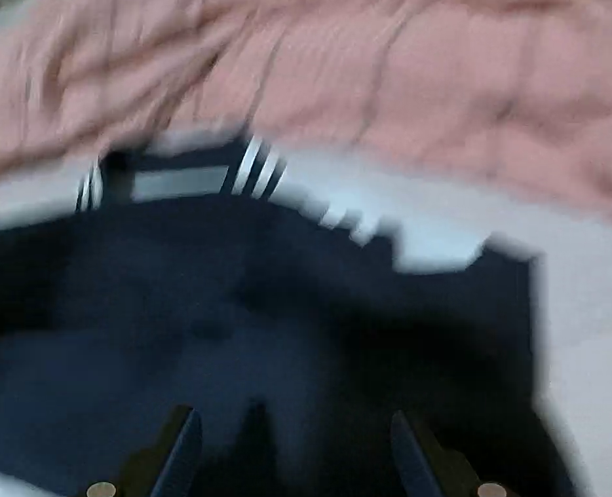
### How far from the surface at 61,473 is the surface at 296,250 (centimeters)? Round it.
18 cm

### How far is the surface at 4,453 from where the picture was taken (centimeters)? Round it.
16 cm

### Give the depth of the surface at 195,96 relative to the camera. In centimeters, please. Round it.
39 cm

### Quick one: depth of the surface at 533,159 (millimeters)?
277 mm

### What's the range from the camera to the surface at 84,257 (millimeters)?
243 mm

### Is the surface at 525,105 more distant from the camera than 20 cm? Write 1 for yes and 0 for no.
1

